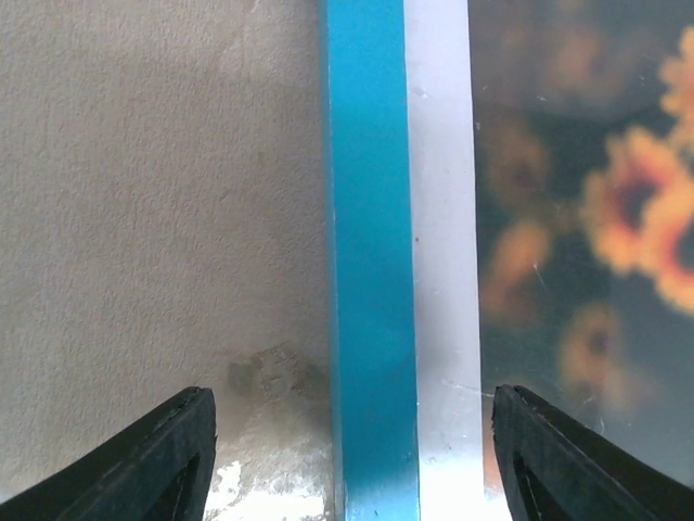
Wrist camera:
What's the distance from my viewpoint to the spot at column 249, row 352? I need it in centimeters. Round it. Depth: 12 centimetres.
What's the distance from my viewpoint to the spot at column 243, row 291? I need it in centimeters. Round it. Depth: 12 centimetres.
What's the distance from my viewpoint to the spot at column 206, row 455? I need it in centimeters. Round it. Depth: 9 centimetres.
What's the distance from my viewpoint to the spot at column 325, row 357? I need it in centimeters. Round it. Depth: 12 centimetres.
